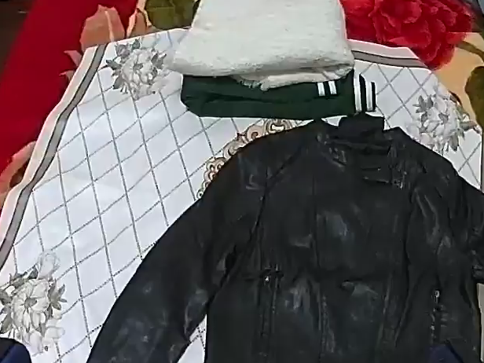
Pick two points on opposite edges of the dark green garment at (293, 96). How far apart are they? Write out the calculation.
True size ≈ 40.5 cm
Endpoints: (181, 99), (375, 94)
Apparent size = √((375 - 181)² + (99 - 94)²) = 194 px
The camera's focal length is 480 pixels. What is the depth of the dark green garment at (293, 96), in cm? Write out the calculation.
Distance from the camera = focal length × true size / apparent size = 480 × 40.5 / 194 = 100.2 cm
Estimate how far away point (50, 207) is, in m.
0.903
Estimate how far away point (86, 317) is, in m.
0.808
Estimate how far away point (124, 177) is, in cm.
93.4
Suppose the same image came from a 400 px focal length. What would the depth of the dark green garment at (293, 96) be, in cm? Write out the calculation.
Distance from the camera = focal length × true size / apparent size = 400 × 40.5 / 194 = 83.5 cm
